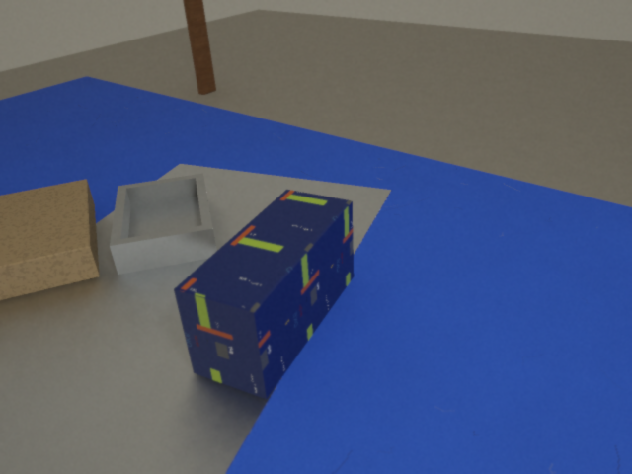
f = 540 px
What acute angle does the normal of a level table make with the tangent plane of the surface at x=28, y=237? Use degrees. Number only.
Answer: 90
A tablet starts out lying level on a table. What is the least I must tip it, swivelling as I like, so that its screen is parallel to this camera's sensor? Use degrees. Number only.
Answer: 58
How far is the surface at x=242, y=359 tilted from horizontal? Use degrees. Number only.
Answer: 90
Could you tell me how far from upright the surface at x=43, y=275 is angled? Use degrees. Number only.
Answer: 0
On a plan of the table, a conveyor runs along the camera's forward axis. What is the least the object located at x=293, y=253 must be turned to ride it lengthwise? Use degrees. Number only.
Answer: 28
